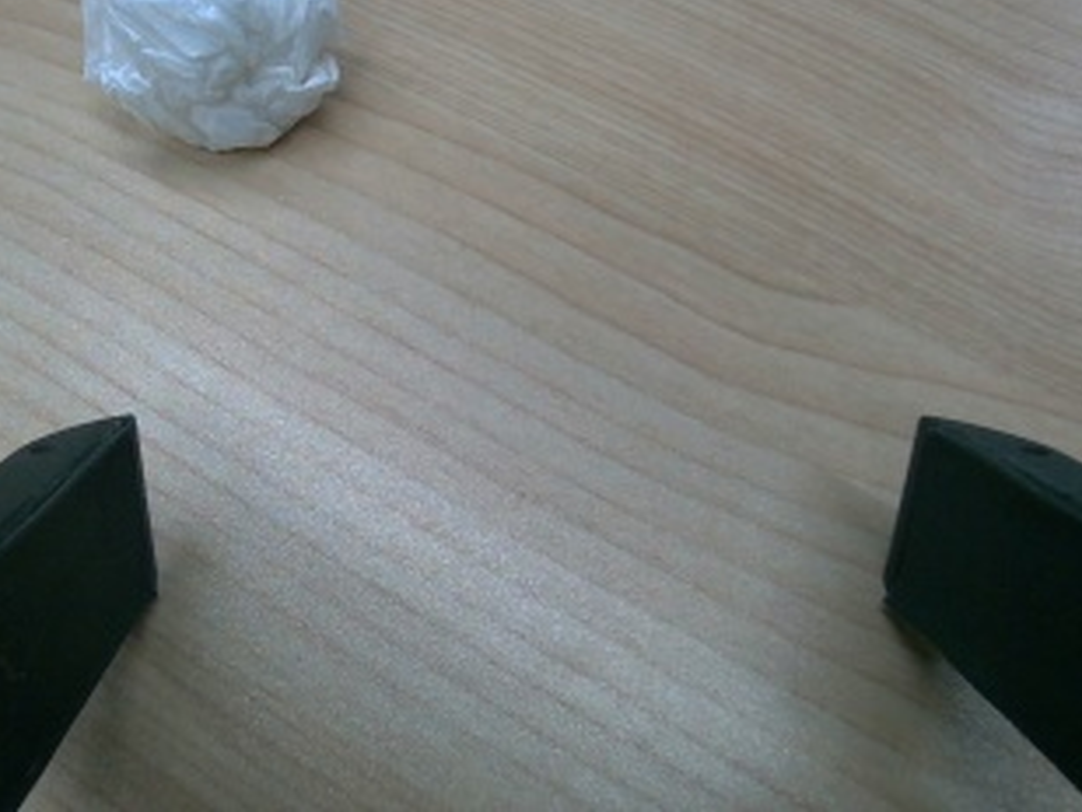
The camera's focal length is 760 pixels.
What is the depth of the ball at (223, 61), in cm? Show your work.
Actual size: about 3.9 cm
Edges: (85, 61), (337, 61)
Apparent size = 337 - 85 = 252 px
Depth = focal length * actual size / apparent size = 760 * 3.9 / 252 = 11.8 cm
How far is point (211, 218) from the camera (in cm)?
12.3
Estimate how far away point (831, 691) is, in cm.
9.1
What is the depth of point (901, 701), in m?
0.09
